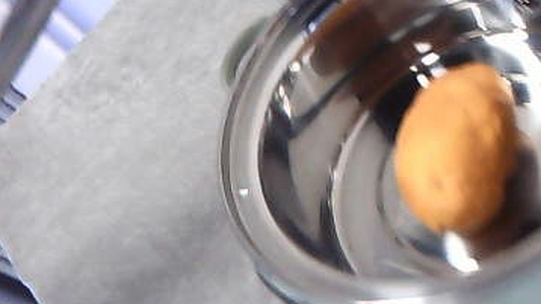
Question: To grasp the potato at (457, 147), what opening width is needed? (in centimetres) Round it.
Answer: 7 cm

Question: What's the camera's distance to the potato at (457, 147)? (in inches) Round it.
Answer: 14 in

